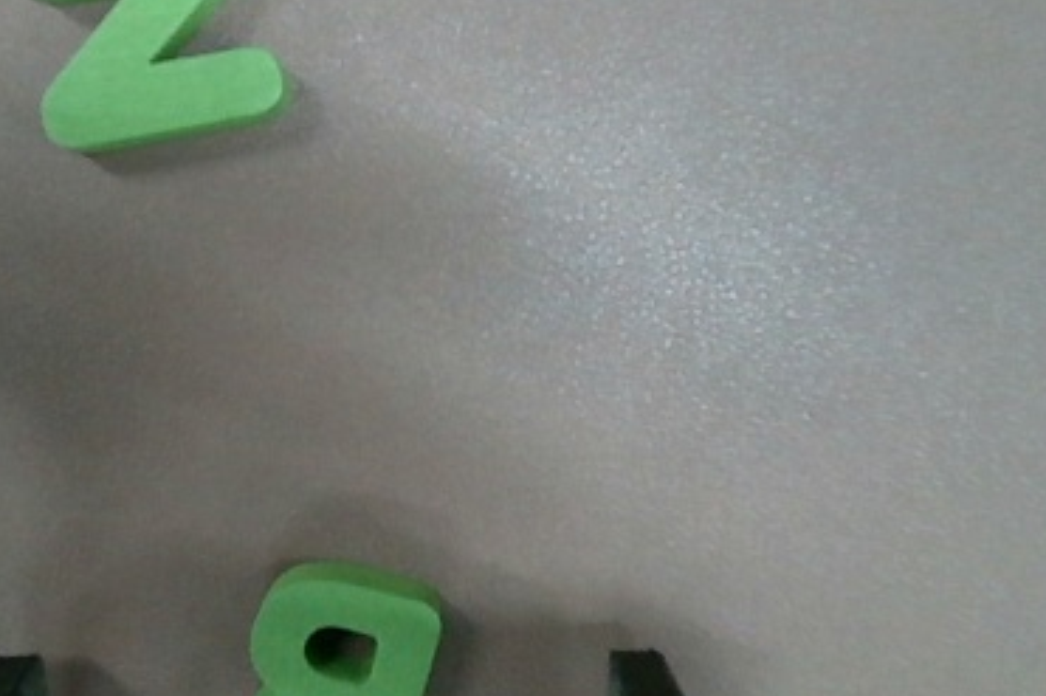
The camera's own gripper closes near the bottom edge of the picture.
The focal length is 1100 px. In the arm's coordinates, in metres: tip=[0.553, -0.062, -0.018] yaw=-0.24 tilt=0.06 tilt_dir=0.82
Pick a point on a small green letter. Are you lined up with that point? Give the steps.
Small green letter: at (348, 635)
Spot straight below the gripper: (328, 685)
Error right in the picture ≈ 0.003 m
Error up in the picture ≈ 0.012 m
Picture right, in the arm's axes = (cos(yaw), sin(yaw)) = (cos(-0.24), sin(-0.24)) = (0.971, -0.238)
Picture up, in the arm's axes = (-sin(yaw), cos(yaw)) = (0.238, 0.971)
Move = error right × picture right + error up × picture up = 0.003 × (0.971, -0.238) + 0.012 × (0.238, 0.971) = (0.006, 0.011) m
New position = tip + move = (0.553, -0.062) + (0.006, 0.011) = (0.559, -0.051) m
Length of the move = √(0.006² + 0.011²) = 0.013 m
Lined up (within 0.02 m)? 0.013 < 0.02, so yes
